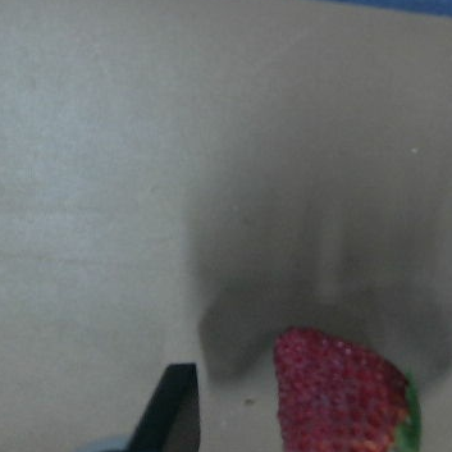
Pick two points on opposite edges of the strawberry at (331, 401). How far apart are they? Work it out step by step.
Real span ≈ 3.1 cm
Edges: (279, 401), (416, 401)
Span in the image = 416 − 279 = 137 px
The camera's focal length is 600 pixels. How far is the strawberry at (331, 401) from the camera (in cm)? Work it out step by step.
Distance = focal length × real span ÷ span in the image = 600 × 3.1 ÷ 137 = 13.6 cm
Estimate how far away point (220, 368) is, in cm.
15.5
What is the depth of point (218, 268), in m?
0.14
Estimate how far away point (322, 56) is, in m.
0.13
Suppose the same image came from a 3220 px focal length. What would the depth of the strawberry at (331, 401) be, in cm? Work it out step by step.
Distance = focal length × real span ÷ span in the image = 3220 × 3.1 ÷ 137 = 72.9 cm
